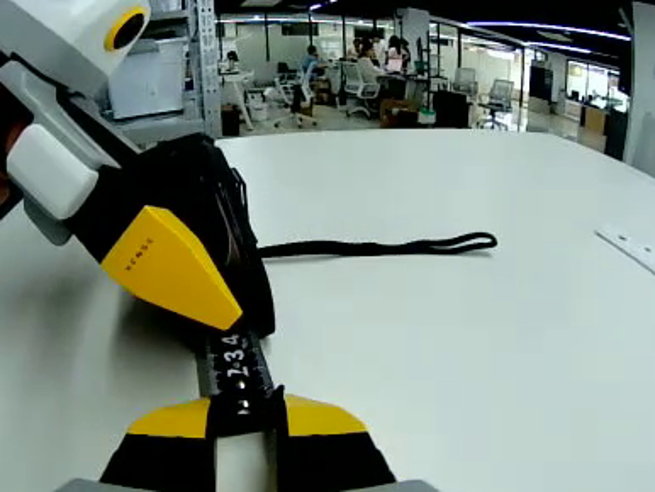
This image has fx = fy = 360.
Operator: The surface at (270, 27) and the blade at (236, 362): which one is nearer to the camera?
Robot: Should be the blade at (236, 362).
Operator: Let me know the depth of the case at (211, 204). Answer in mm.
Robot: About 136 millimeters from the camera.
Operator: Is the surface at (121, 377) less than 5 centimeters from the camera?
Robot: no
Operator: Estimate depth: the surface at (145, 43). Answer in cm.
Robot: 89.8 centimeters or so.
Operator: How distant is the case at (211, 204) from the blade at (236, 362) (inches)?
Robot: Somewhere around 2.5 inches.
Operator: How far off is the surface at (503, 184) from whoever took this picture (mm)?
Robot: The surface at (503, 184) sits about 398 millimeters away.
